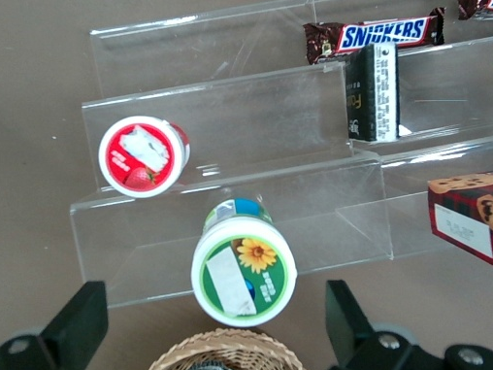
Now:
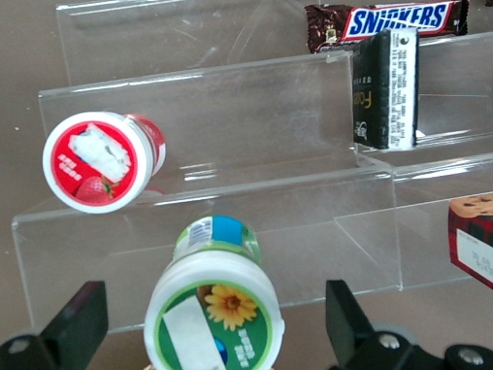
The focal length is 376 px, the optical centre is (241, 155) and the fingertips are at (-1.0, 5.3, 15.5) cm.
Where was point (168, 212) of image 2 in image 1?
[196, 197]
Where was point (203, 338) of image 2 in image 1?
[236, 279]
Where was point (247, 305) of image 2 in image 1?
[269, 253]
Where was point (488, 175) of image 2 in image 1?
[460, 160]
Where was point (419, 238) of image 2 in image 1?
[406, 216]
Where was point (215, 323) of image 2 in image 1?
[245, 268]
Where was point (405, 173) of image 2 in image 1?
[390, 160]
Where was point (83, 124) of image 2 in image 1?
[131, 126]
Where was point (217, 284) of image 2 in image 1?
[246, 238]
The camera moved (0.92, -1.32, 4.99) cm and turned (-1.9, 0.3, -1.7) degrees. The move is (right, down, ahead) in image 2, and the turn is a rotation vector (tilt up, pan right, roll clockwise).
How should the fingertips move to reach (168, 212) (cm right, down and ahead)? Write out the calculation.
Match in image 1: (196, 197)
Lens distortion: small
With the camera's turn undone = (196, 197) rotated by (1.9, -0.3, 1.7) degrees = (193, 183)
Parallax in y = 183 − 212 = -29 px
Pixels from centre = 183 − 155 = 28 px
Depth = (focal length × move down − pixels from centre × move ahead) / parallax = (376 × (-1.32) − 28 × 4.99) / (-29) = (-496.32 − 139.72) / (-29) = -636.04 / (-29) = 21.9 cm
Right of the camera = (x − centre x) × depth / focal length = (168 − 241) × 21.9 / 376 = -4.3 cm
Down from the camera = (y − centre y) × depth / focal length = (212 − 155) × 21.9 / 376 = 3.3 cm
From the fingertips = (right, down, depth) − fingertips = (-4.3, 3.3, 21.9) − (-1.0, 5.3, 15.5) = (-3.3, -2.0, 6.4) cm
Between the fingers? no
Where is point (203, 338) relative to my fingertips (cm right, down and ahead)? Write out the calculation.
Match in image 1: (236, 279)
Lens distortion: small
With the camera's turn undone = (236, 279) rotated by (1.9, -0.3, 1.7) degrees = (231, 265)
Parallax in y = 265 − 338 = -73 px
Pixels from centre = 265 − 155 = 110 px
Depth = (focal length × move down − pixels from centre × move ahead) / parallax = (376 × (-1.32) − 110 × 4.99) / (-73) = (-496.32 − 548.9) / (-73) = -1045.22 / (-73) = 14.3 cm
Right of the camera = (x − centre x) × depth / focal length = (203 − 241) × 14.3 / 376 = -1.4 cm
Down from the camera = (y − centre y) × depth / focal length = (338 − 155) × 14.3 / 376 = 7.0 cm
From the fingertips = (right, down, depth) − fingertips = (-1.4, 7.0, 14.3) − (-1.0, 5.3, 15.5) = (-0.4, 1.7, -1.2) cm
Between the fingers? maybe
